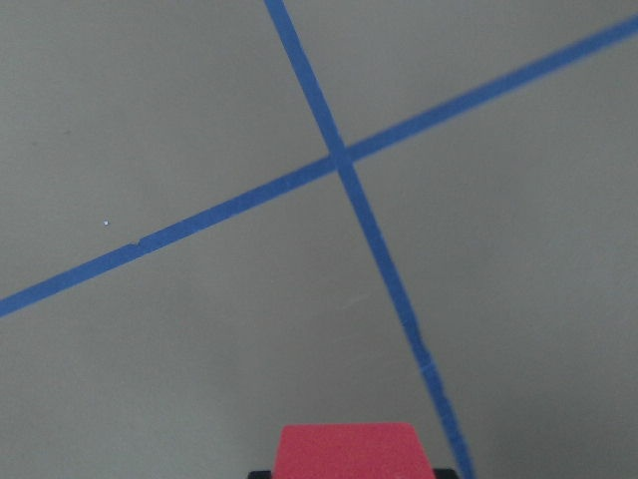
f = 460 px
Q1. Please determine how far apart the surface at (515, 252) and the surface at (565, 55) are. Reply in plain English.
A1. I get 122 millimeters.

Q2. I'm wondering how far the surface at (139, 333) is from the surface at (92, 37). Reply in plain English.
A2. Close to 180 millimeters.

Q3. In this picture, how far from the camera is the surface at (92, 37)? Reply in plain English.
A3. Roughly 274 millimeters from the viewpoint.

